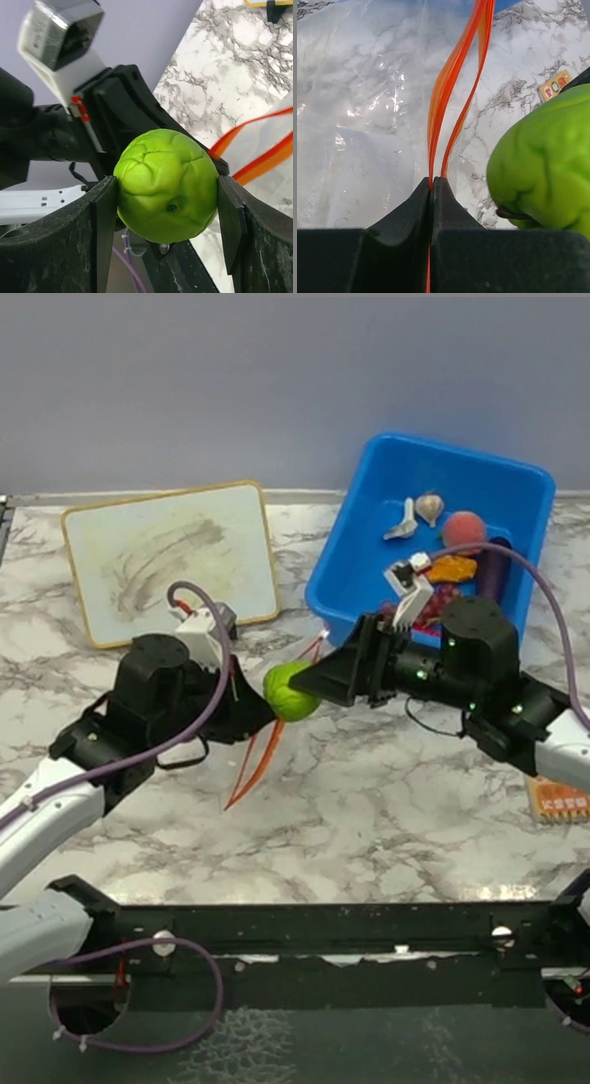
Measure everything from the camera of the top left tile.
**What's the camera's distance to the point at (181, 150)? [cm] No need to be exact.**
About 14 cm

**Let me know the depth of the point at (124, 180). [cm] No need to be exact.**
About 14 cm

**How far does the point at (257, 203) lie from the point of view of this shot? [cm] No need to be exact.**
About 10 cm

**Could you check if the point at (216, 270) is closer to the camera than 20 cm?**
Nope

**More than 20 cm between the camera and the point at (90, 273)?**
Nope

